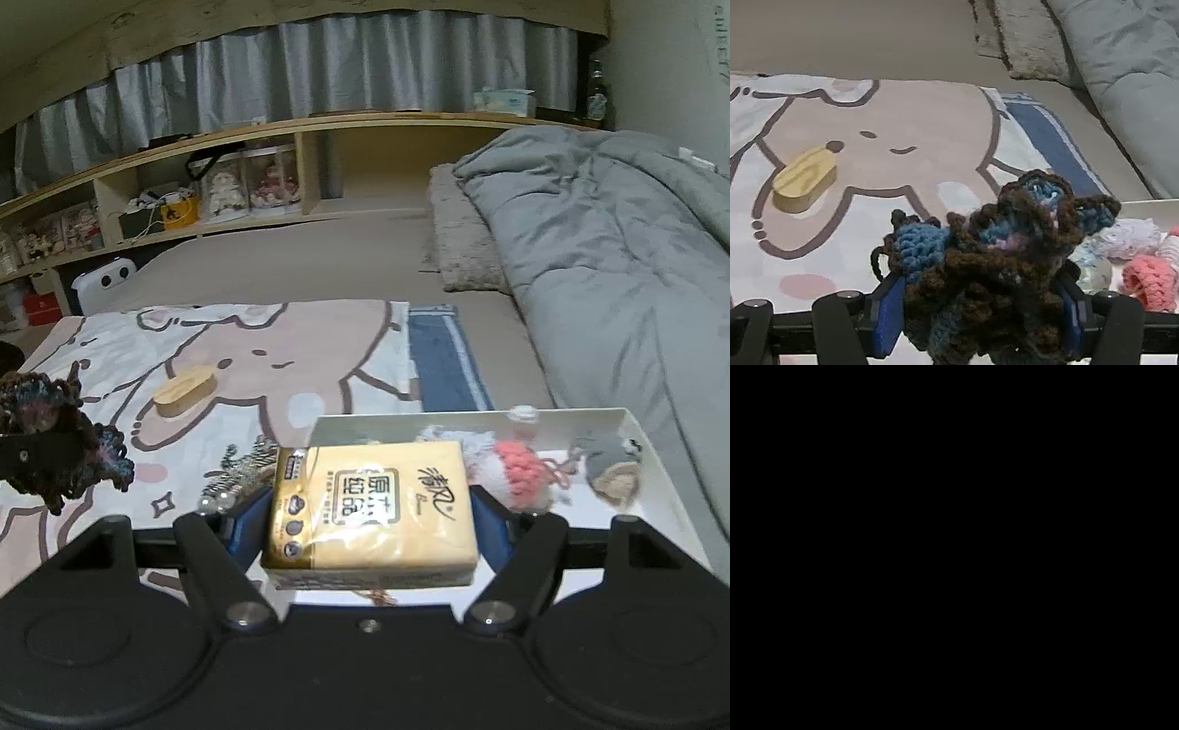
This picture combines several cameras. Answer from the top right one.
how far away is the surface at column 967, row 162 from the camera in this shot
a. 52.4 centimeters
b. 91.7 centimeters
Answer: a
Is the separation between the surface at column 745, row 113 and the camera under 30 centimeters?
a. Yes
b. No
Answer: b
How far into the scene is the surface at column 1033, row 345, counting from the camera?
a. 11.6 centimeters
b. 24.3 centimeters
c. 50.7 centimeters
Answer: a
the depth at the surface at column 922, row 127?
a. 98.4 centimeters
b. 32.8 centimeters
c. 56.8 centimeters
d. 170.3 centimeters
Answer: c
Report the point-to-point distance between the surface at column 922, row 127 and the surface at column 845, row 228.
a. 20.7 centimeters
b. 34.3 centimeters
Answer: a
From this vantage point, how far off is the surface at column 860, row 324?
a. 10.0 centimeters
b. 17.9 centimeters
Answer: a
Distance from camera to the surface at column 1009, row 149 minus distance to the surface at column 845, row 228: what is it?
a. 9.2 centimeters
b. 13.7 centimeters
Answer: b
